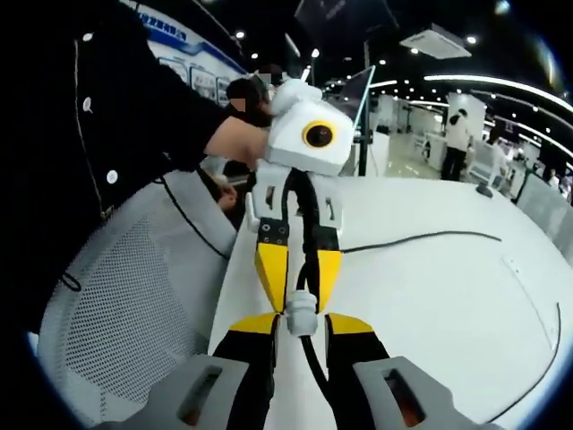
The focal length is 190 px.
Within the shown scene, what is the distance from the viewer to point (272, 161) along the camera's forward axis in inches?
6.79

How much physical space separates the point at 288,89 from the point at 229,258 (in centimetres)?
28.7

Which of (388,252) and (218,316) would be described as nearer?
(218,316)

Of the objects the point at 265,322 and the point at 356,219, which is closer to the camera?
the point at 265,322

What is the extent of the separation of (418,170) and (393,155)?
3.311 ft

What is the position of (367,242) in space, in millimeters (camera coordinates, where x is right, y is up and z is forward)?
(134, -37, 325)

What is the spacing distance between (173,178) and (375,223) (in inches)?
15.46

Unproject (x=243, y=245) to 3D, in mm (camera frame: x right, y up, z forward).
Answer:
(-91, -42, 338)

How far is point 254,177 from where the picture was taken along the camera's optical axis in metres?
0.17

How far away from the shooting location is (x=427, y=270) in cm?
25.0

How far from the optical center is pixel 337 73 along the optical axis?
384.6cm

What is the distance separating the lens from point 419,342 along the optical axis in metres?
0.15

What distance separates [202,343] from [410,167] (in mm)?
4125

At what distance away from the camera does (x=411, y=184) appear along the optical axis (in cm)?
55.5

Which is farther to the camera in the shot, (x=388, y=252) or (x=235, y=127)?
(x=388, y=252)

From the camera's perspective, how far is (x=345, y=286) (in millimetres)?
249

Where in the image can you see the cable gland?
[303, 313]

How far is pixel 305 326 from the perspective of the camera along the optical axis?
102mm
